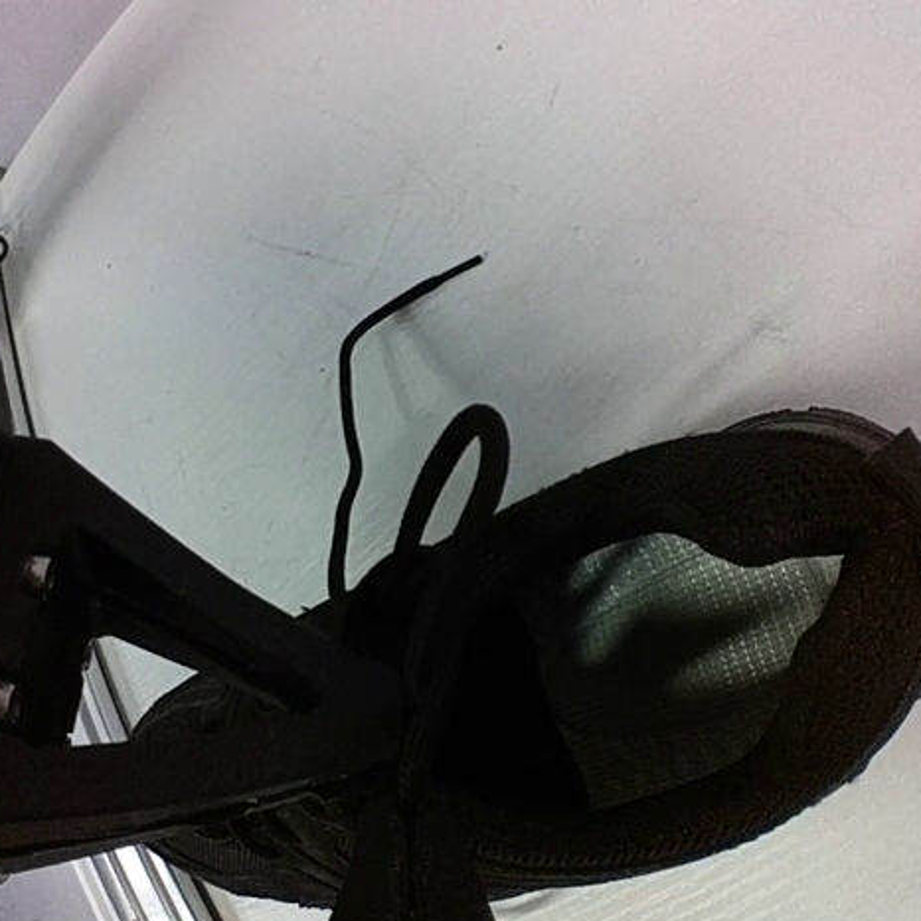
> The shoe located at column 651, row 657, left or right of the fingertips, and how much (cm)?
Right 4.8cm.
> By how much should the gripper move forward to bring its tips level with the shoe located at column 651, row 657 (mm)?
About 42mm.
